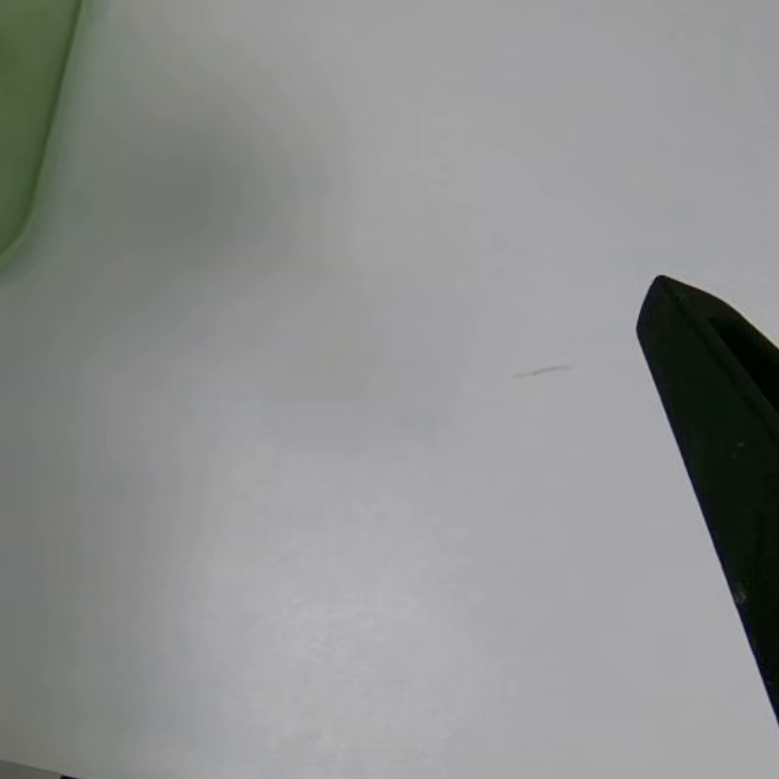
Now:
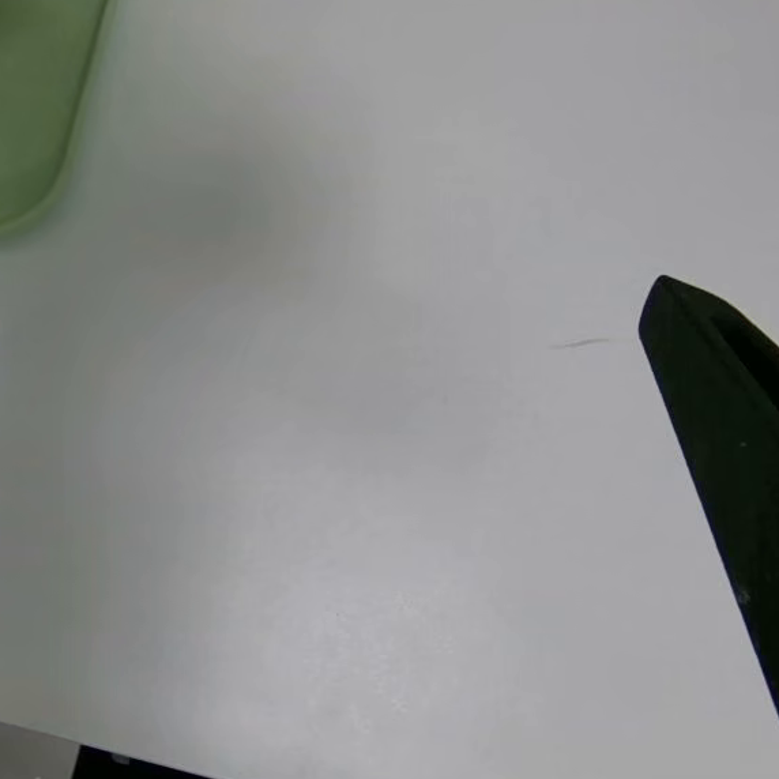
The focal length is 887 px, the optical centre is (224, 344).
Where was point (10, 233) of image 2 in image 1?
out of view
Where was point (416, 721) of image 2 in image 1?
[389, 740]
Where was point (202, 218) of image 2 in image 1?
[169, 256]
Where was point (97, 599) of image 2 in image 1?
[76, 633]
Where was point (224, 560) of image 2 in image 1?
[199, 590]
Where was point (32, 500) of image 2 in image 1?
[9, 537]
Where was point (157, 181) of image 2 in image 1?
[124, 221]
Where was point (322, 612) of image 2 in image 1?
[295, 638]
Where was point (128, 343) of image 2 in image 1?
[100, 381]
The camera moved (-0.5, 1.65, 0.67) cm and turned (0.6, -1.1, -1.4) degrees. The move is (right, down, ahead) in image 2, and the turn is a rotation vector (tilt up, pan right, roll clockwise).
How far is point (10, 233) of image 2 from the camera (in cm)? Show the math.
Same point in image 1: out of view, so can't triangulate
Estimated depth ≈ 32.6 cm
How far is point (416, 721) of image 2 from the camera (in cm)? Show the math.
Same point in image 1: (389, 740)
Lens distortion: small
With the camera's turn undone = (389, 740) rotated by (-0.6, 1.1, 1.4) degrees = (398, 757)
Parallax in y = 757 − 721 = 36 px
Pixels from centre = 757 − 344 = 413 px
Depth = (focal length × move down − pixels from centre × move ahead) / parallax = (887 × 1.65 − 413 × 0.67) / 36 = (1463.55 − 276.71) / 36 = 1186.84 / 36 = 33.0 cm
